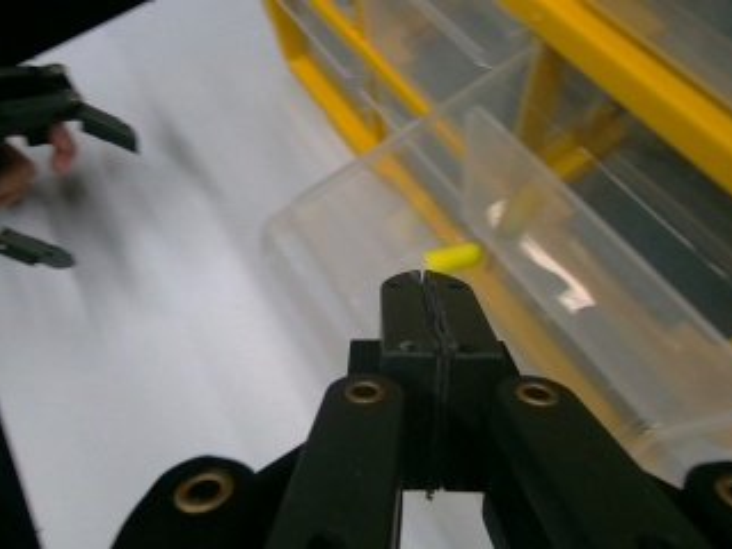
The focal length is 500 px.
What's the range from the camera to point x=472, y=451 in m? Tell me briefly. The z-distance from the camera to point x=472, y=451 is 0.083 meters.
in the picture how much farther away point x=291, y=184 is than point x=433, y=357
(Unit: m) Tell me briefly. The distance from the camera to point x=291, y=184 exceeds that to point x=433, y=357 by 0.307 meters.
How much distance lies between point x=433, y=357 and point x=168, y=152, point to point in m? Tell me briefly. In the real scene, point x=433, y=357 and point x=168, y=152 are separated by 0.398 meters, point to point.
